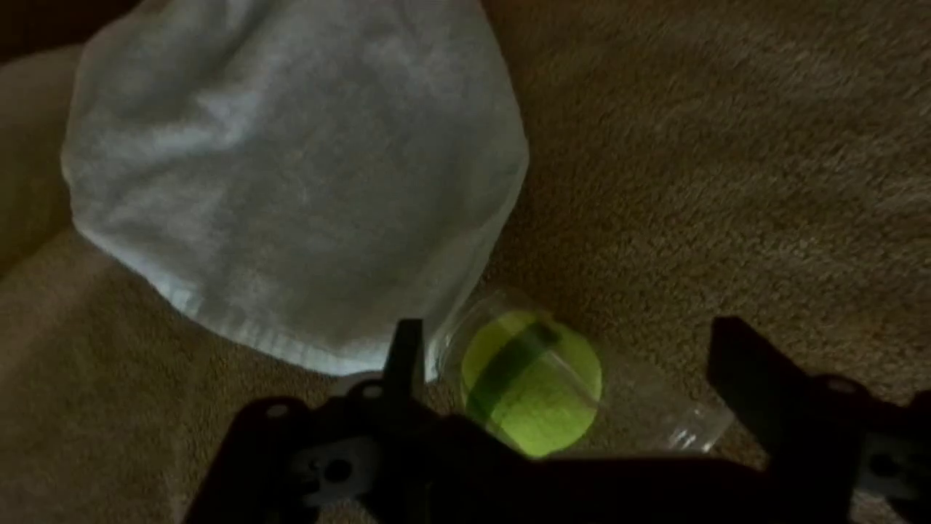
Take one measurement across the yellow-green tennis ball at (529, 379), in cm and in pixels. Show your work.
Real span ~ 6.4 cm
Endpoints: (470, 342), (593, 420)
Apparent span = sqrt((593 - 470)**2 + (420 - 342)**2) = 146 px
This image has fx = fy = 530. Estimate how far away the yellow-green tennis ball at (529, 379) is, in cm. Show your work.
Distance from the camera = focal length * real span / apparent span = 530 * 6.4 / 146 = 23.2 cm
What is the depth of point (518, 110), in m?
0.291
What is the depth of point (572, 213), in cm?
28.3
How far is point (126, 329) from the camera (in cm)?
37.0
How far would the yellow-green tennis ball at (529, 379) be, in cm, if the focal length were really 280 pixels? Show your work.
Distance from the camera = focal length * real span / apparent span = 280 * 6.4 / 146 = 12.3 cm
